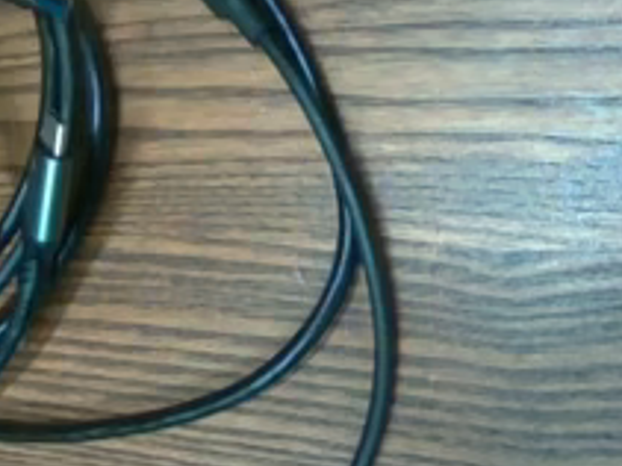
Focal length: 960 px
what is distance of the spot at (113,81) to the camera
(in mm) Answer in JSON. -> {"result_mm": 223}
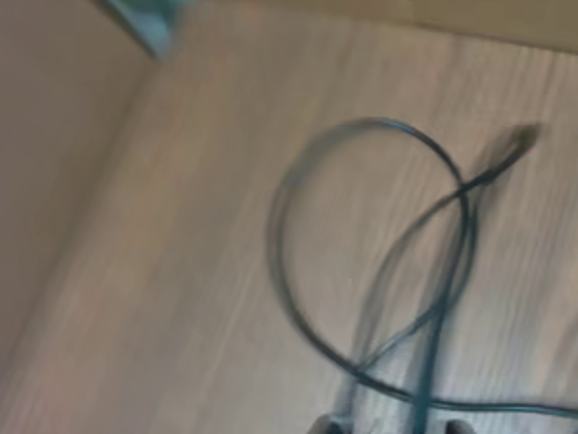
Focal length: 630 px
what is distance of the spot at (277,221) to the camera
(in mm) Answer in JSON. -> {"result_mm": 478}
